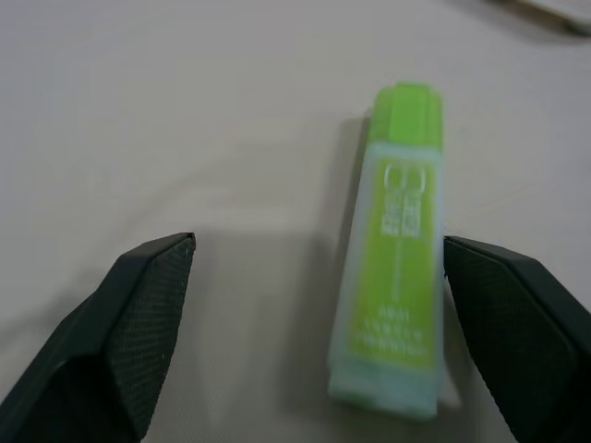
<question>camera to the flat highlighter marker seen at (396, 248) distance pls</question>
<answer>9.1 cm.</answer>
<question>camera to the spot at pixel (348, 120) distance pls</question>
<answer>13.7 cm.</answer>
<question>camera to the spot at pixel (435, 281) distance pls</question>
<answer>8.7 cm.</answer>
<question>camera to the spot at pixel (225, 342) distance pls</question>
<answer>9.4 cm.</answer>
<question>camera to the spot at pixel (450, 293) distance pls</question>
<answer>10.6 cm.</answer>
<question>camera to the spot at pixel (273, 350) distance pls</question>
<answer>9.3 cm.</answer>
